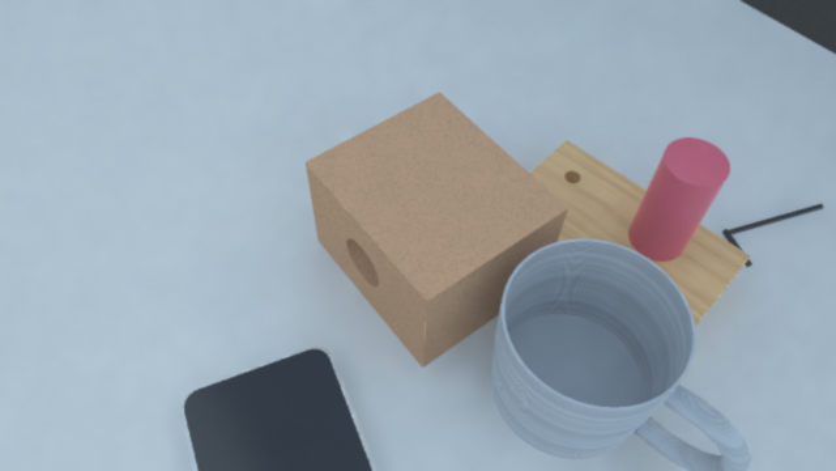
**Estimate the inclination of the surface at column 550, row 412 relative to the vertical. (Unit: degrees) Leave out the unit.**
2

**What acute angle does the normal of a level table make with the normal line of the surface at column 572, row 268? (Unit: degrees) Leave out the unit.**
88

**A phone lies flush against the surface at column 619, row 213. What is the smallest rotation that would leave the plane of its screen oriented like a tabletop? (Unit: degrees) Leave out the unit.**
0

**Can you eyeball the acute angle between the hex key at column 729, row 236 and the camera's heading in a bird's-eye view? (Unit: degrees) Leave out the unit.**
70

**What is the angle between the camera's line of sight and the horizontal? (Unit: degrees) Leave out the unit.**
55

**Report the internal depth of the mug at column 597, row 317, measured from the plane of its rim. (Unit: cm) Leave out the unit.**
5.8

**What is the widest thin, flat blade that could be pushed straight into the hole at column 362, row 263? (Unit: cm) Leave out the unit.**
2.6

